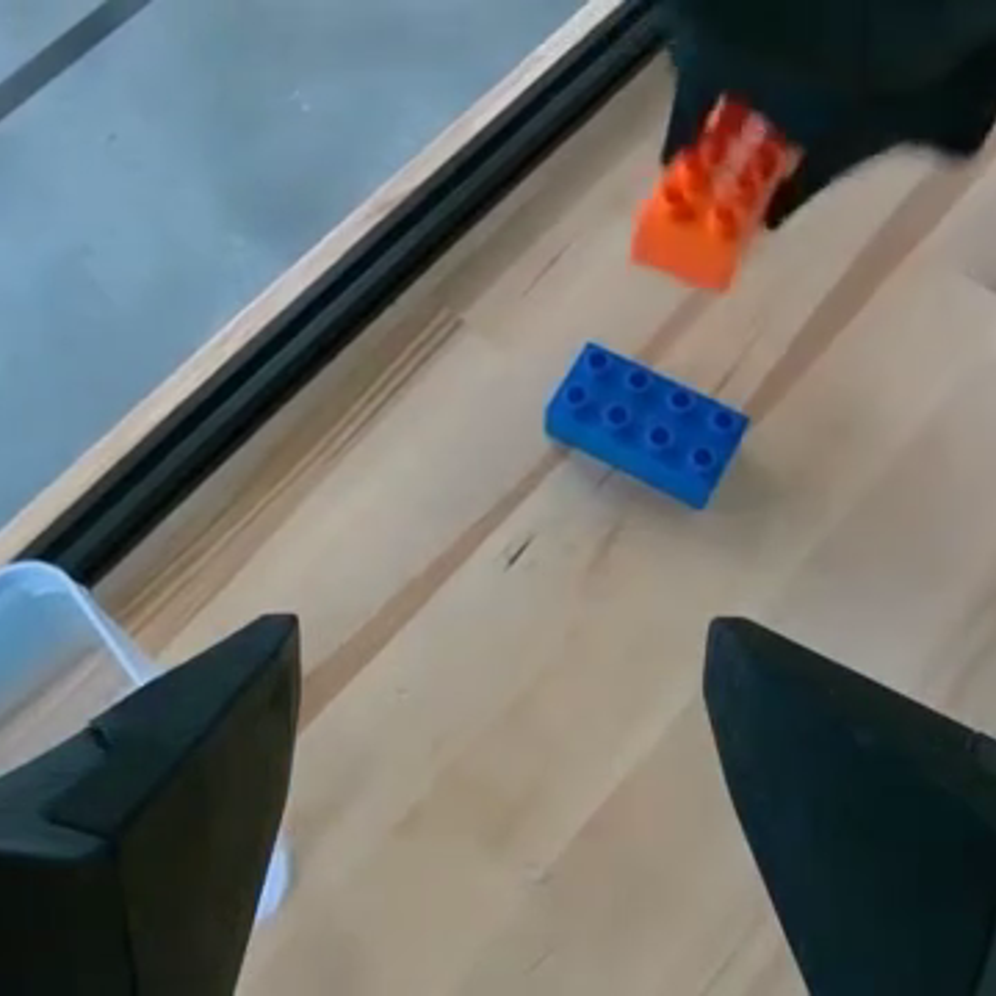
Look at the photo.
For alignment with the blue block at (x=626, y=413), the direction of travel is right.
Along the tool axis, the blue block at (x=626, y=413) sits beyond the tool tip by 8.2 in.
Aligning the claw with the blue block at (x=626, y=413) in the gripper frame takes 2.2 in to the right and 0.8 in down.
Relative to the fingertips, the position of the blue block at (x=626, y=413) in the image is higher.
